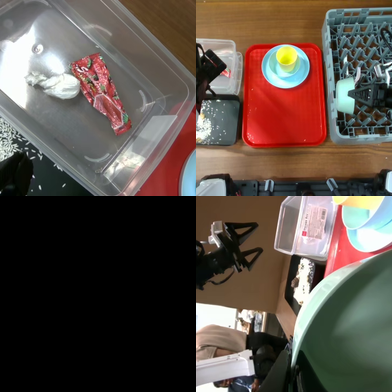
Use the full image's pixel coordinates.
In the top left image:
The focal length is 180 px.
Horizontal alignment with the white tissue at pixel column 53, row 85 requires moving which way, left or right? left
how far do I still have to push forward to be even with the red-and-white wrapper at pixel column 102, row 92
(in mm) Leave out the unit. 187
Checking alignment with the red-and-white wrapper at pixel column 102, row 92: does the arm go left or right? left
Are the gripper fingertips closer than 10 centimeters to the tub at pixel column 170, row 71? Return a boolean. False
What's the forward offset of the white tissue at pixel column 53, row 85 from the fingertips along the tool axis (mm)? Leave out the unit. 159
